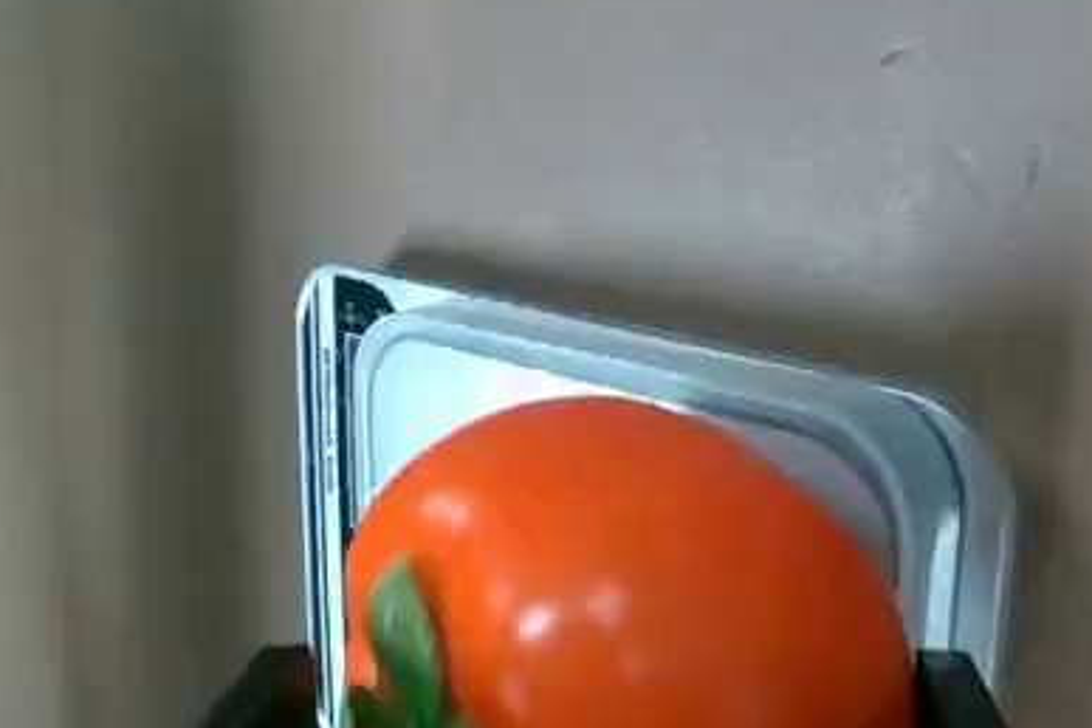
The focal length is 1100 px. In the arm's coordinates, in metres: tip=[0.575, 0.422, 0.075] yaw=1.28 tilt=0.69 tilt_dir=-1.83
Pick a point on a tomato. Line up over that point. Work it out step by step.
Tomato: at (625, 661)
Spot straight below the gripper: (620, 666)
Error right in the image ≈ 0.023 m
Error up in the image ≈ 0.018 m
Image right, in the arm's axes = (cos(yaw), sin(yaw)) = (cos(1.28), sin(1.28)) = (0.287, 0.958)
Image up, in the arm's axes = (-sin(yaw), cos(yaw)) = (-0.958, 0.287)
Move = error right × image right + error up × image up = 0.023 × (0.287, 0.958) + 0.018 × (-0.958, 0.287) = (-0.011, 0.027) m
Target = tip + move = (0.575, 0.422) + (-0.011, 0.027) = (0.564, 0.449) m
Distance to move = √((-0.011)² + 0.027²) = 0.029 m
Lined up already (within 0.02 m)? 0.029 ≥ 0.02, so no
